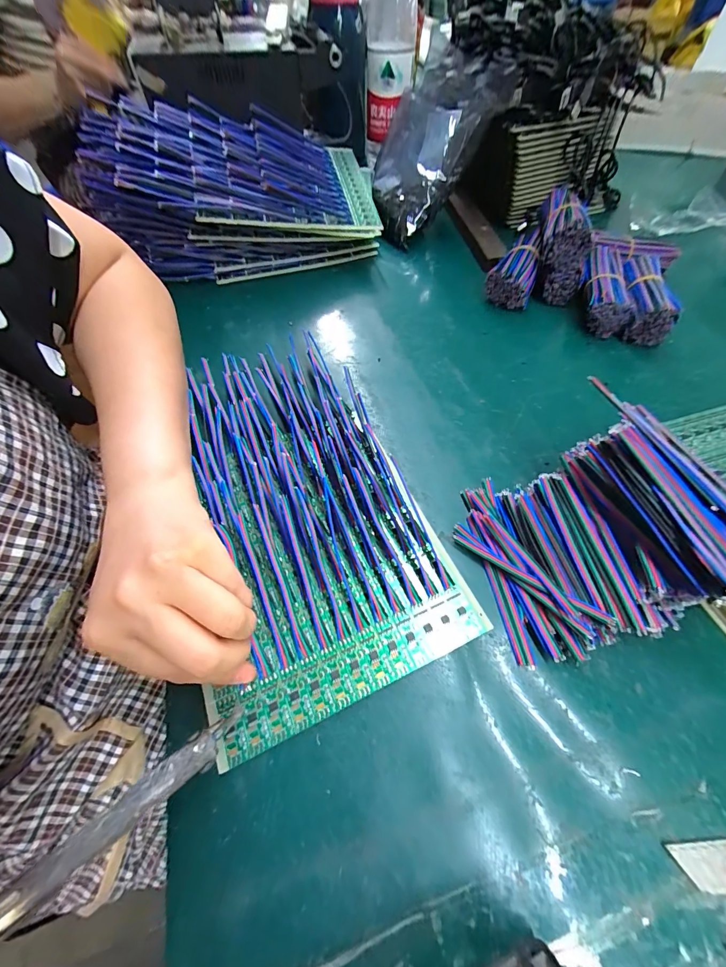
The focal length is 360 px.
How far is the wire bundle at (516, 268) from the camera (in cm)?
38.2
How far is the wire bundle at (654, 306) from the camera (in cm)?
36.4
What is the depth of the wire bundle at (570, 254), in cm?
37.9
